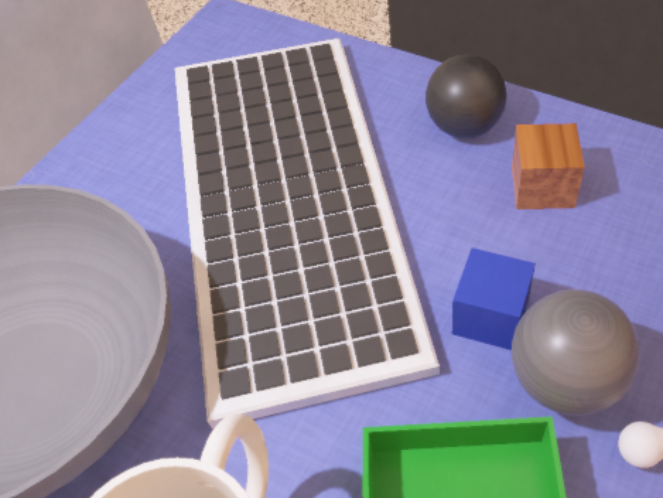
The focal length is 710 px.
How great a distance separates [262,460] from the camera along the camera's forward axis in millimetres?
339

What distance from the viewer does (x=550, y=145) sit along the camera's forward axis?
446 millimetres

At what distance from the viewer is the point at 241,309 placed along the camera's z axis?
431 millimetres

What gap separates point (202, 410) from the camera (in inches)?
16.11

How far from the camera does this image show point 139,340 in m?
0.43

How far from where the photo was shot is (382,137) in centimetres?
52.3

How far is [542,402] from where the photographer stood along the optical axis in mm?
353

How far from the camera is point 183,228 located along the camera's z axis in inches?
19.41

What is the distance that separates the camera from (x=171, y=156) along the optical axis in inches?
21.10

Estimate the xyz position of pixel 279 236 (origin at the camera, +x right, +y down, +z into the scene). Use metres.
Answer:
(-0.032, -0.007, 0.457)
